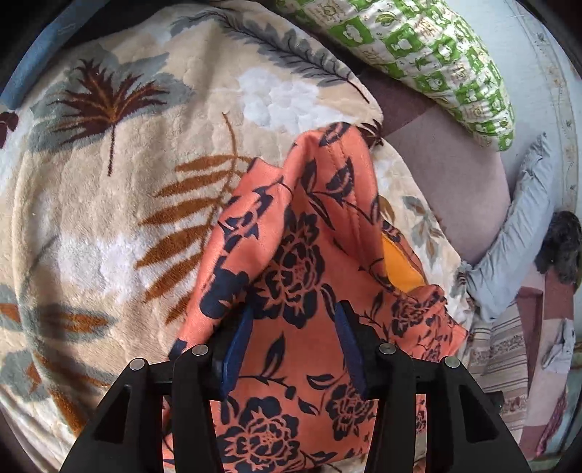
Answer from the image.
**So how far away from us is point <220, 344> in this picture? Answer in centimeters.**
8.0 cm

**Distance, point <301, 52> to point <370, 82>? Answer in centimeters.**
17.2 cm

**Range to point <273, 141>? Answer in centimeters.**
19.1 cm

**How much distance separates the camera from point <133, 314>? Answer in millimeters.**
112 mm

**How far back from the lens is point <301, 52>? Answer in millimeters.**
188 mm

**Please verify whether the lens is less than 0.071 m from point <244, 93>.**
No

